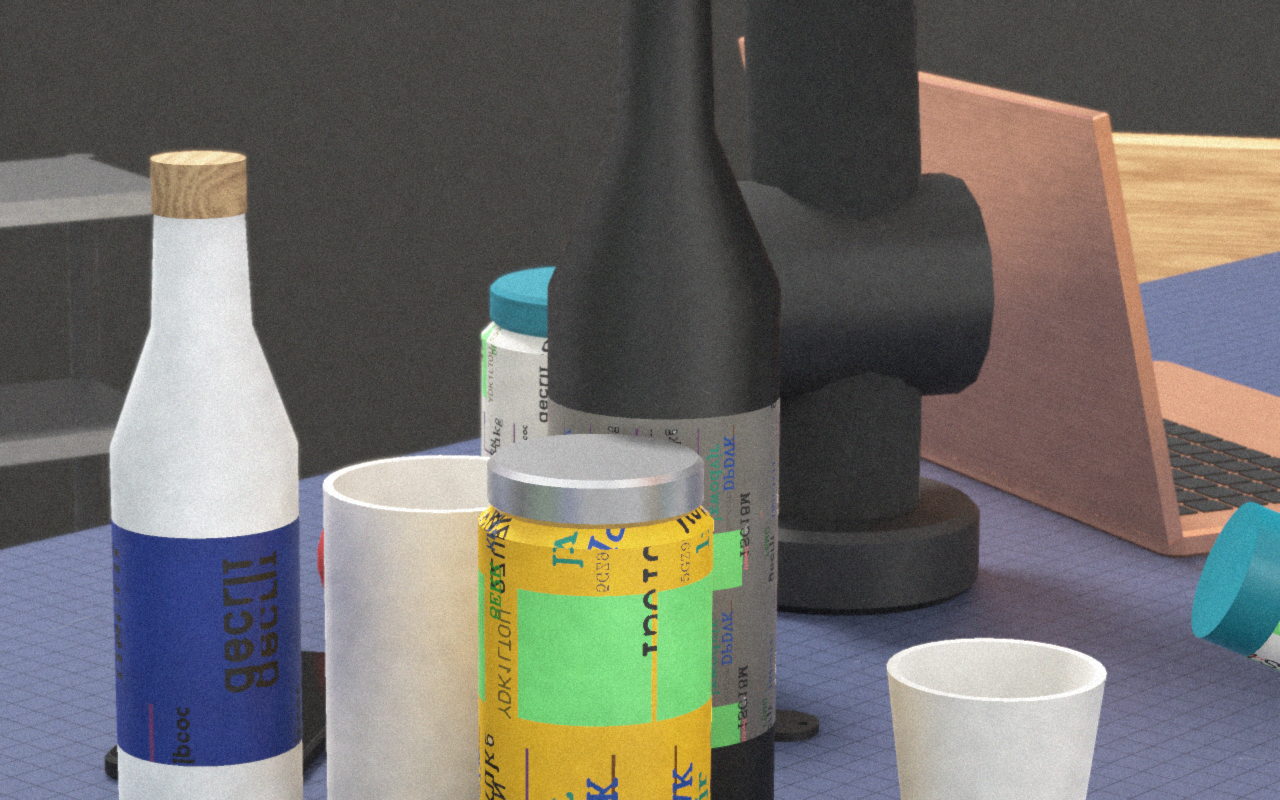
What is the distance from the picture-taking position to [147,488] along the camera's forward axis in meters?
1.12

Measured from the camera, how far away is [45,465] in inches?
186.79

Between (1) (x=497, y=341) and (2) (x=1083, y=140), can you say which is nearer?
(1) (x=497, y=341)

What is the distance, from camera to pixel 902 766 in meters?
1.10

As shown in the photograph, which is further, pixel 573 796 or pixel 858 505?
pixel 858 505

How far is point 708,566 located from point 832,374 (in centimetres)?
37.2

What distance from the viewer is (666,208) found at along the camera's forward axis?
1.13 metres

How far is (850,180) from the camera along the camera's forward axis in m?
1.46

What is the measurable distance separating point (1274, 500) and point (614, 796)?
600mm

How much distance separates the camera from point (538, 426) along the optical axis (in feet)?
4.35

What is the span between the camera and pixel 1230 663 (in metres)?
1.40

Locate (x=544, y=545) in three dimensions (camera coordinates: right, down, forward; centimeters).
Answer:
(-2.9, 4.4, 107.4)

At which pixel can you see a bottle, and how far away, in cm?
(205, 518), 112.3 cm

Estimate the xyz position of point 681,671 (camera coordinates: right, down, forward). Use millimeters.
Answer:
(13, 83, 1091)

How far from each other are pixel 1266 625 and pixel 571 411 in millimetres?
239

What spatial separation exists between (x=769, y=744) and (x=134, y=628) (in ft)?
0.70

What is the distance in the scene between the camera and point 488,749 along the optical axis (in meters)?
1.10

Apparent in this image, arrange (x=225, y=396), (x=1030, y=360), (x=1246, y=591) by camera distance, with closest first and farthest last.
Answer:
(x=1246, y=591) < (x=225, y=396) < (x=1030, y=360)
